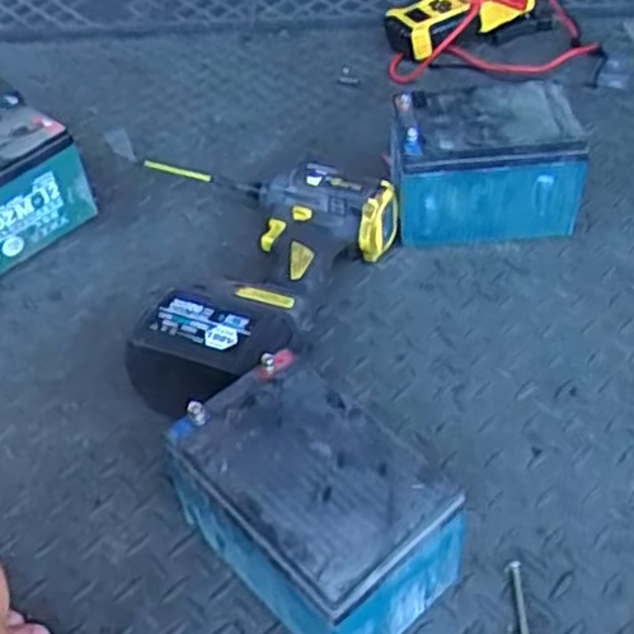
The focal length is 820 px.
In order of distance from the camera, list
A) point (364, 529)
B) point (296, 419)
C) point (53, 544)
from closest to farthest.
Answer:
point (364, 529)
point (296, 419)
point (53, 544)

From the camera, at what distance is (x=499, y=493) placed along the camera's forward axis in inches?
21.68

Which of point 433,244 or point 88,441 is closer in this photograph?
point 88,441

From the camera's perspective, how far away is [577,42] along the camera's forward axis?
83.5 centimetres

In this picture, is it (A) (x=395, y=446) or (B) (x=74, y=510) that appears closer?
(A) (x=395, y=446)

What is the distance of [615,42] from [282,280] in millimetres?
465

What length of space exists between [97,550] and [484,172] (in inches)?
15.76

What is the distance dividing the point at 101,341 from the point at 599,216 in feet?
1.433

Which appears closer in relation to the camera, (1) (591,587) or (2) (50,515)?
(1) (591,587)

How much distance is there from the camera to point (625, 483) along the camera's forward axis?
54.1cm

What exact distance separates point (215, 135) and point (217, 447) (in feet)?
1.504

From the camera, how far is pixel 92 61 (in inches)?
37.07

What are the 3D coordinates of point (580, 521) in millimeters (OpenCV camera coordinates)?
(169, 132, 527)

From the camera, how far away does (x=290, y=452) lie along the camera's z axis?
1.531 feet

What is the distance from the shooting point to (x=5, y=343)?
2.226 ft

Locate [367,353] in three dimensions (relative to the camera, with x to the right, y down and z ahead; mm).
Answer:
(40, 29, 649)

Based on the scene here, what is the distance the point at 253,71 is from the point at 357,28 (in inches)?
4.97

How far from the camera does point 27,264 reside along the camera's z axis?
0.732m

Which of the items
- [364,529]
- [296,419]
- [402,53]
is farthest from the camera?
[402,53]

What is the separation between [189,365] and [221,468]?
0.385 feet

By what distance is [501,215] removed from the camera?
26.81 inches

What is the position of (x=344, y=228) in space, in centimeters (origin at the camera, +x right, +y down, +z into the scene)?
(2.3, -7.4, 67.6)

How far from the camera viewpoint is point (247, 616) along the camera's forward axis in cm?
50.7
